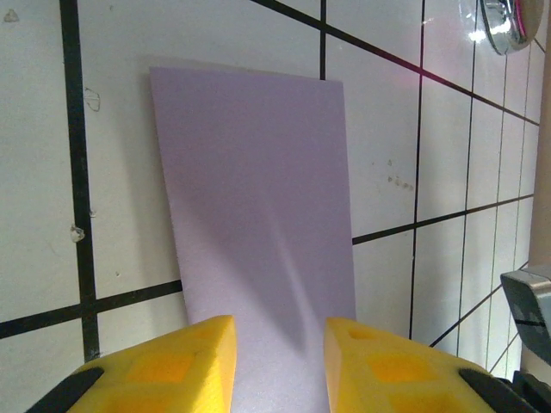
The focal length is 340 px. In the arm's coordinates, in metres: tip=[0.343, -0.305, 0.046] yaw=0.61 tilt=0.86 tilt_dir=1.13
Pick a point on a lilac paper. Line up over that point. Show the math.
Lilac paper: pixel (253, 144)
Spot straight below the gripper: (205, 300)
Error right in the image ≈ 0.020 m
Error up in the image ≈ 0.055 m
Image right, in the arm's axes = (cos(yaw), sin(yaw)) = (cos(0.61), sin(0.61)) = (0.820, 0.573)
Image up, in the arm's axes = (-sin(yaw), cos(yaw)) = (-0.573, 0.820)
Move = error right × image right + error up × image up = 0.020 × (0.820, 0.573) + 0.055 × (-0.573, 0.820) = (-0.015, 0.057) m
Target = tip + move = (0.343, -0.305) + (-0.015, 0.057) = (0.328, -0.248) m
Distance to move = √((-0.015)² + 0.057²) = 0.059 m
Lined up before the move (within 0.02 m)? 0.059 ≥ 0.02, so no
